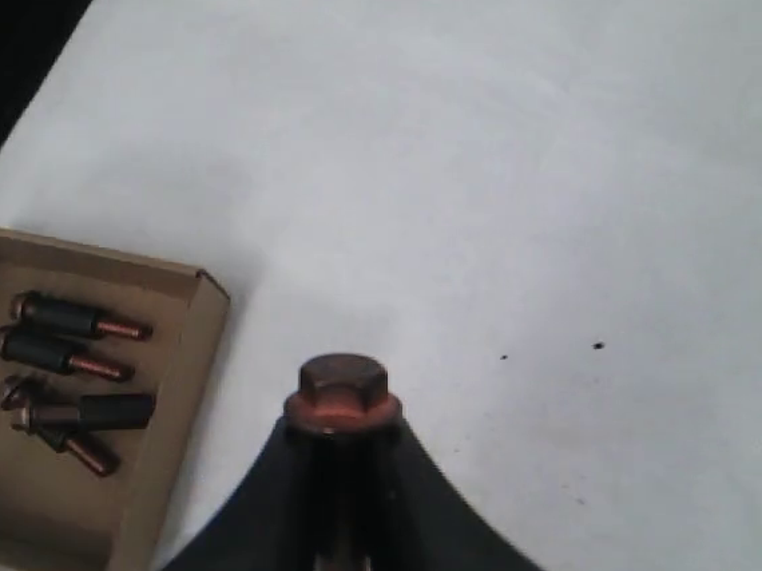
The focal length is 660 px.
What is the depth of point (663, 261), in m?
0.324
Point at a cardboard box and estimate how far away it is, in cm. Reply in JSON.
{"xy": [3, 504], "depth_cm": 33.3}
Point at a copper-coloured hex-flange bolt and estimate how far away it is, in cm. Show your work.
Pixel: (56, 314)
Edges: (11, 302), (147, 337)
Size in pixels = √((147 − 11)² + (337 − 302)²) = 140 px
Actual size ≈ 7.5 cm
Distance from the camera = focal length × actual size ÷ size in pixels = 660 × 7.5 ÷ 140 = 35.4 cm
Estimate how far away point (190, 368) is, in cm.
31.5
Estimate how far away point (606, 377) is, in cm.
31.4
